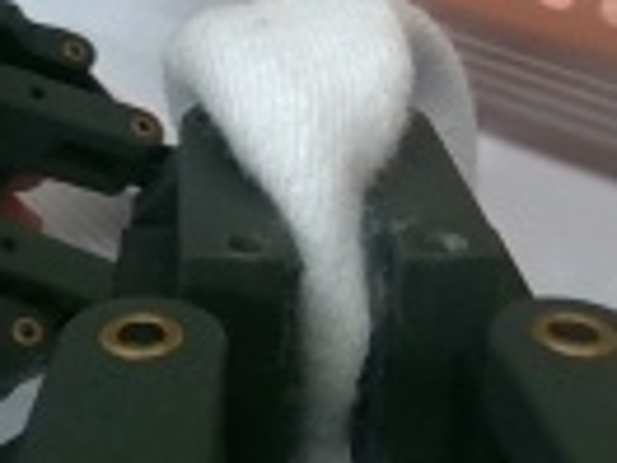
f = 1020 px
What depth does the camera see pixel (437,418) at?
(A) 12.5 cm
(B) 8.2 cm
B
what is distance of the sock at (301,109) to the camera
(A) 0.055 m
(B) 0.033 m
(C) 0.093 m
C
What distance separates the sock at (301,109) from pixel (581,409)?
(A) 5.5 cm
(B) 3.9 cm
B
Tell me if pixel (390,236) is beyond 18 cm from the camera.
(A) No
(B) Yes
A
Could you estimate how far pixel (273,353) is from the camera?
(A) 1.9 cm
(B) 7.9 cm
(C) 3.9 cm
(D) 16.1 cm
B
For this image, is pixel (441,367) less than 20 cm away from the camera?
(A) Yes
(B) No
A
